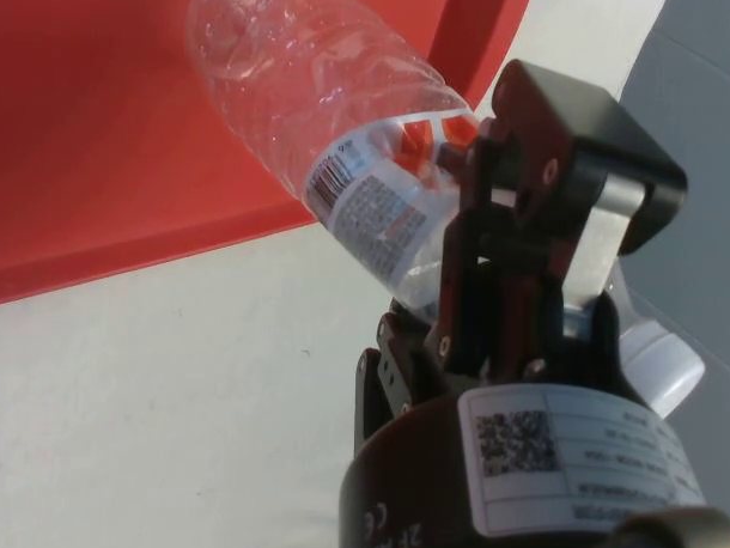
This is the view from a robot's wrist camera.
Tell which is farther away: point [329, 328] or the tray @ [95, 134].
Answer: Point [329, 328]
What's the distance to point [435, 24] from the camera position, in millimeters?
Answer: 391 mm
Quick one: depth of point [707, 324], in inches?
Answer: 54.7 in
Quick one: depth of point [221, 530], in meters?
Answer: 0.658 m
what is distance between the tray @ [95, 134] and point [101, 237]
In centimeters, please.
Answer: 5.8 cm
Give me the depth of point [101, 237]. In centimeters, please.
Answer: 34.7 cm
